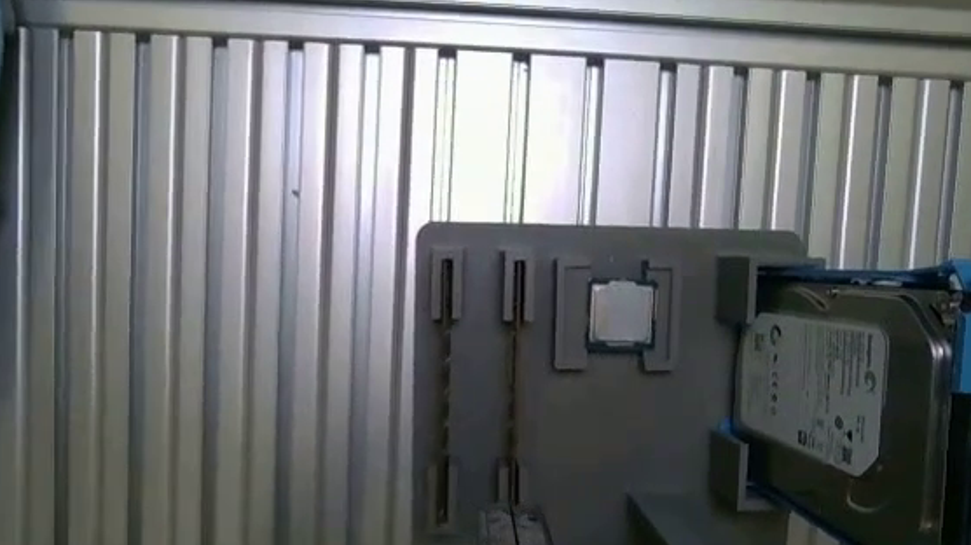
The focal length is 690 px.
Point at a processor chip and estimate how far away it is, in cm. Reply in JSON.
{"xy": [617, 313], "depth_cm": 35.5}
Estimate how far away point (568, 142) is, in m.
0.37
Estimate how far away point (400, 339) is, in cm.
37.2
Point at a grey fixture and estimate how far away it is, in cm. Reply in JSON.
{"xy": [669, 460], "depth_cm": 37.2}
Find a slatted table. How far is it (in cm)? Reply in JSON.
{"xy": [217, 376], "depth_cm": 36.8}
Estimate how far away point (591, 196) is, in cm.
36.8
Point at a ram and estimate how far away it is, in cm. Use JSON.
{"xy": [510, 409], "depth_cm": 36.7}
